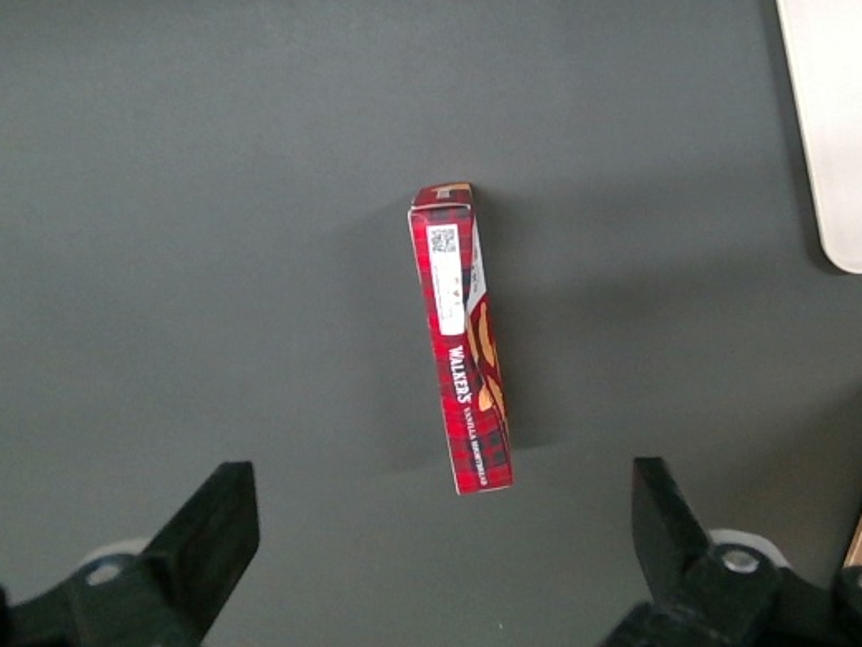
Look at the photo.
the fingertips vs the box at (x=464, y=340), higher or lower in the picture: lower
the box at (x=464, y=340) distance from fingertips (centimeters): 27.2
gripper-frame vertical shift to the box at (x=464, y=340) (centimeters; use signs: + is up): -4.9
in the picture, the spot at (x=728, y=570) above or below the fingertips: below
